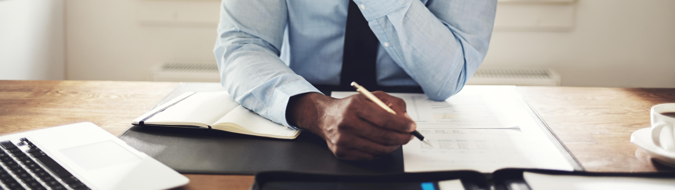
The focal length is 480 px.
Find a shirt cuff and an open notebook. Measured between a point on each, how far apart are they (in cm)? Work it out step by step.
Shirt cuff: at (281, 95), depth: about 59.1 cm
Open notebook: at (214, 115), depth: about 59.5 cm
Difference across the image: about 8.8 cm
Depth difference = 59.5 - 59.1 = 0.4 cm
Total distance = sqrt(difference across the image^2 + depth difference^2) = sqrt(8.8^2 + 0.4^2) = 8.8 cm
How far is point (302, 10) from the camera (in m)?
0.79
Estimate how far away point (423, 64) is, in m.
0.69
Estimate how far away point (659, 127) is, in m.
0.48
